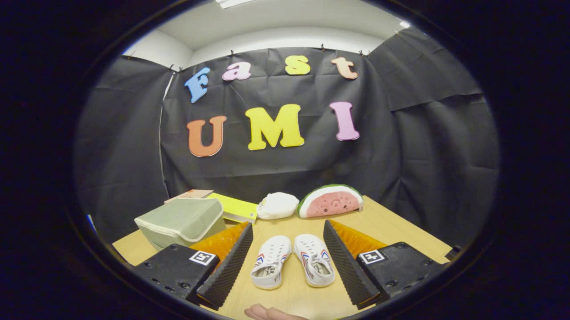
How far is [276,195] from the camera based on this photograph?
0.606 metres

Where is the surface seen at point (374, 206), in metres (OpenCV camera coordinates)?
(0.413, 0.234, 0.580)

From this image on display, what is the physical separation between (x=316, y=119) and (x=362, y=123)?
12.70 inches

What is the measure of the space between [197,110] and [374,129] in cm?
123.9

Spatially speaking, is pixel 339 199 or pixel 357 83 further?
pixel 357 83

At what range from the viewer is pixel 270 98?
82.0 centimetres

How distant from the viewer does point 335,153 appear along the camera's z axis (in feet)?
2.792

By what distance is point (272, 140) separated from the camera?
84.8cm

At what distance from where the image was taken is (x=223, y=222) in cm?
40.0

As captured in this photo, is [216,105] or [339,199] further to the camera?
[216,105]

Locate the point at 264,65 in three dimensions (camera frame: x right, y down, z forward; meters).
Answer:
(-0.179, -0.831, 0.791)

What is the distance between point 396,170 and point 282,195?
84.2cm

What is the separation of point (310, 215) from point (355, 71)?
3.865 ft

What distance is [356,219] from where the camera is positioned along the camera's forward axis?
484mm

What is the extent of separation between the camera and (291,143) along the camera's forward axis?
853 millimetres

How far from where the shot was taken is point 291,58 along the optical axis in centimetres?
79.1
